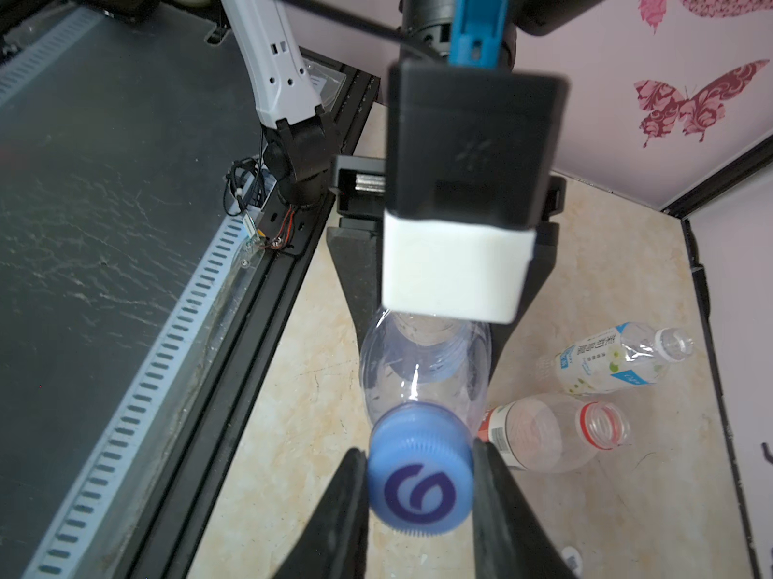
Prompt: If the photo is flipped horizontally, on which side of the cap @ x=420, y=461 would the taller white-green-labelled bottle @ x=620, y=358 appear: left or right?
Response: Left.

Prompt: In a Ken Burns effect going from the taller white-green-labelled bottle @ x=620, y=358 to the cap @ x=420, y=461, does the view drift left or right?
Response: Left.

